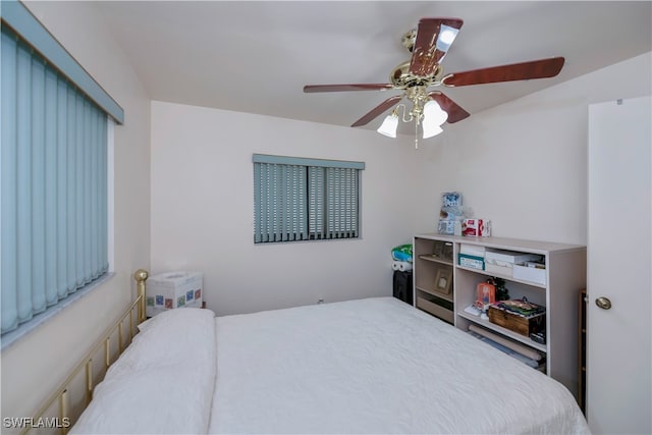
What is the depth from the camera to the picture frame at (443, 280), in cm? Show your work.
Opposite edges: (444, 268), (444, 294)
Actual size parallel to the image plane ≈ 26.0 cm
Size in pixels = 294 − 268 = 26 px
Focal length ≈ 260 px
Depth = focal length × actual size / size in pixels = 260 × 26.0 / 26 = 260.0 cm
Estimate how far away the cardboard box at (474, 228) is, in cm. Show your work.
Opposite edges: (461, 227), (491, 228)
Actual size parallel to the image plane ≈ 29.1 cm
Size in pixels = √((491 − 461)² + (228 − 227)²) = 30 px
Depth = focal length × actual size / size in pixels = 260 × 29.1 / 30 = 252.2 cm
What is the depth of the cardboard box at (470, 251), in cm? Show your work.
Opposite edges: (459, 248), (485, 252)
Actual size parallel to the image plane ≈ 21.9 cm
Size in pixels = √((485 − 459)² + (252 − 248)²) = 26 px
Depth = focal length × actual size / size in pixels = 260 × 21.9 / 26 = 219.0 cm
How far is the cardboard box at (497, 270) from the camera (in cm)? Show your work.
Opposite edges: (485, 267), (512, 273)
Actual size parallel to the image plane ≈ 21.8 cm
Size in pixels = √((512 − 485)² + (273 − 267)²) = 28 px
Depth = focal length × actual size / size in pixels = 260 × 21.8 / 28 = 202.4 cm
